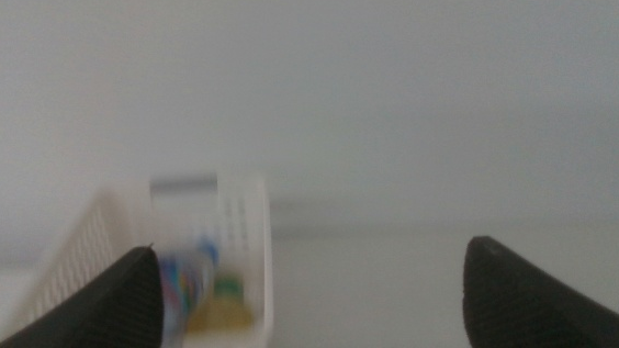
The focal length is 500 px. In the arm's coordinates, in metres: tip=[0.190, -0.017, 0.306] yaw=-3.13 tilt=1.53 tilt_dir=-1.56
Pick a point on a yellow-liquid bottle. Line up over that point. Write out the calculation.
Yellow-liquid bottle: at (221, 310)
Going straight down, the gripper lands: below the image
Offset right in the image ≈ -0.081 m
Offset up in the image ≈ 0.289 m
Image right, in the arm's axes = (cos(yaw), sin(yaw)) = (cos(-3.13), sin(-3.13)) = (-1.000, -0.012)
Image up, in the arm's axes = (-sin(yaw), cos(yaw)) = (0.012, -1.000)
Move = offset right × image right + offset up × image up = -0.081 × (-1.000, -0.012) + 0.289 × (0.012, -1.000) = (0.084, -0.288) m
Target = tip + move = (0.190, -0.017) + (0.084, -0.288) = (0.274, -0.305) m
Length of the move = √(0.084² + (-0.288)²) = 0.300 m
Lined up to begin with (within 0.02 m)? 0.300 ≥ 0.02, so no
